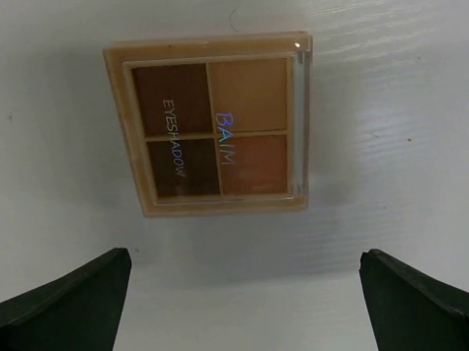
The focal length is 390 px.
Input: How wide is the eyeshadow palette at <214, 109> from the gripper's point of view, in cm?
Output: Probably around 7 cm.
